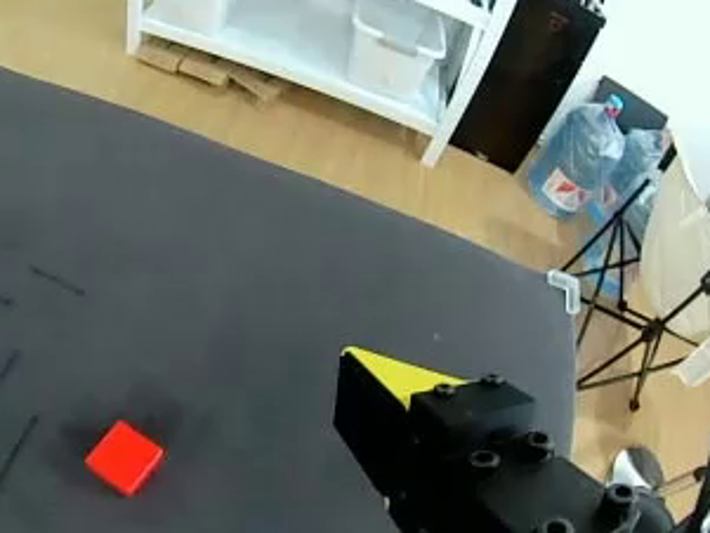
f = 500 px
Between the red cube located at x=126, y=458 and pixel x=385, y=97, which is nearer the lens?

the red cube located at x=126, y=458

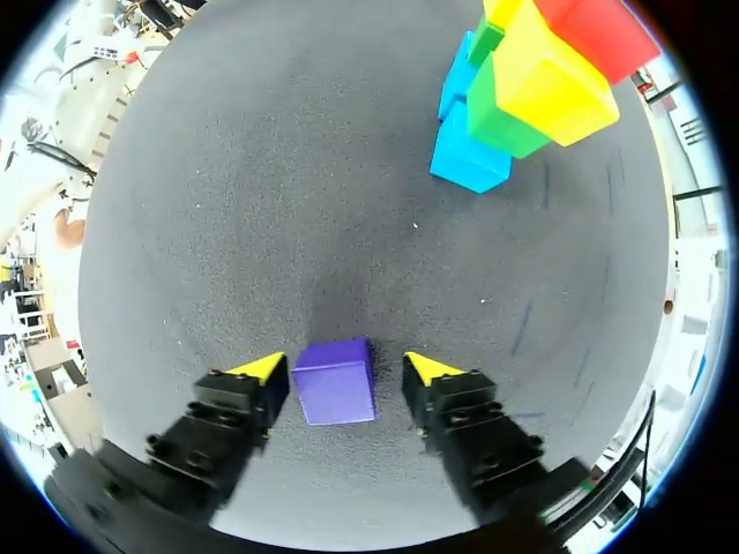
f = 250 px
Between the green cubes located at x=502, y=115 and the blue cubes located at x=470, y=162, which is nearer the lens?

the green cubes

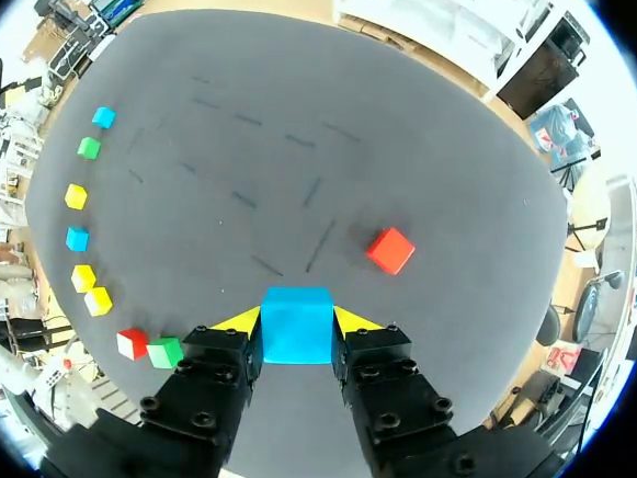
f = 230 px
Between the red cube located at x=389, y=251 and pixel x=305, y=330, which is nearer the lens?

pixel x=305, y=330

